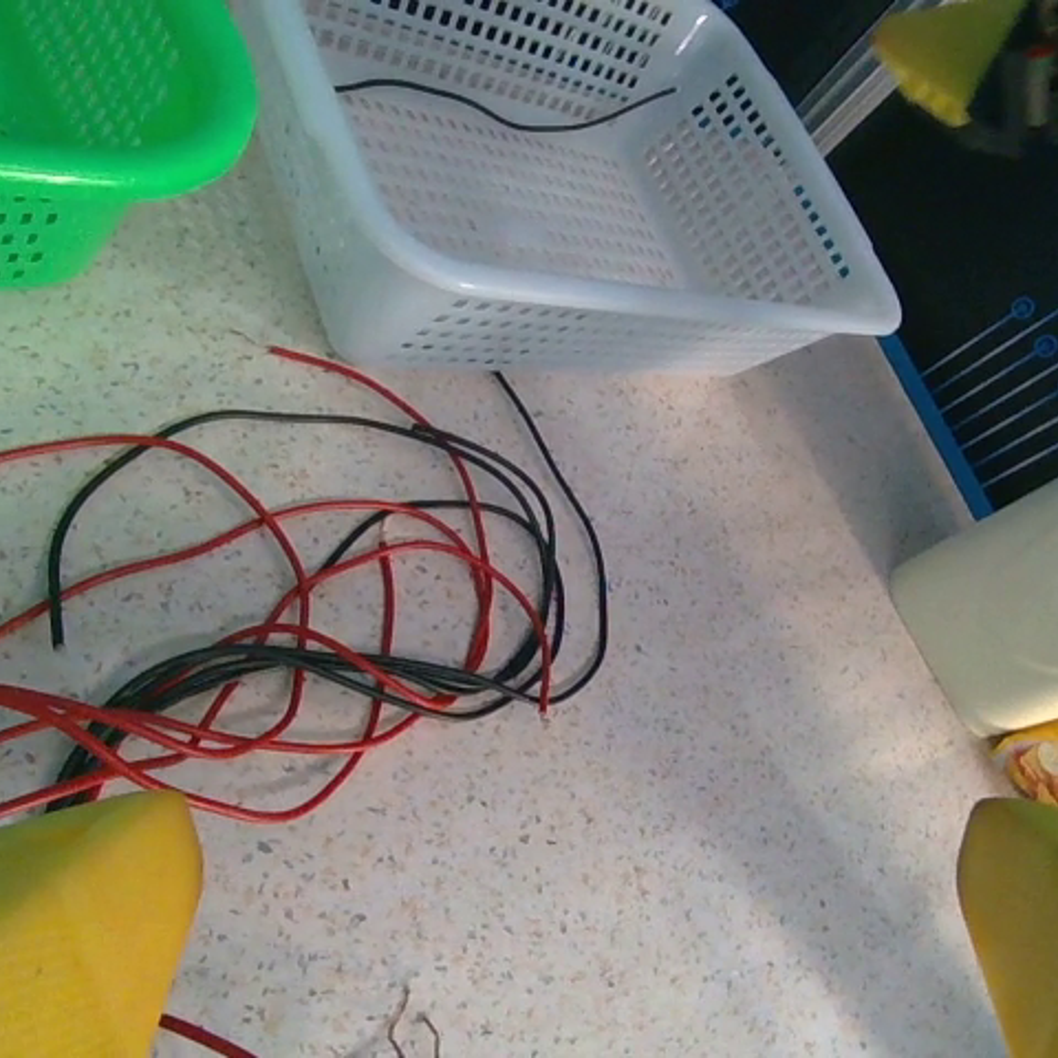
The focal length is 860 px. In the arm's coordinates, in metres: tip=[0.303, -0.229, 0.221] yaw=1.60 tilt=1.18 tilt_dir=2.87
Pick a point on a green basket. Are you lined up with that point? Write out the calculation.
Green basket: at (18, 120)
Spot straight below the gripper: (144, 1005)
Error right in the picture ≈ -0.132 m
Error up in the picture ≈ 0.295 m
Picture right, in the arm's axes = (cos(yaw), sin(yaw)) = (cos(1.60), sin(1.60)) = (-0.029, 1.000)
Picture up, in the arm's axes = (-sin(yaw), cos(yaw)) = (-1.000, -0.029)
Move = error right · picture right + error up · picture up = -0.132 · (-0.029, 1.000) + 0.295 · (-1.000, -0.029) = (-0.291, -0.141) m
Target = tip + move = (0.303, -0.229) + (-0.291, -0.141) = (0.012, -0.370) m
Distance to move = √((-0.291)² + (-0.141)²) = 0.323 m
Lined up (within 0.02 m)? 0.323 ≥ 0.02, so no
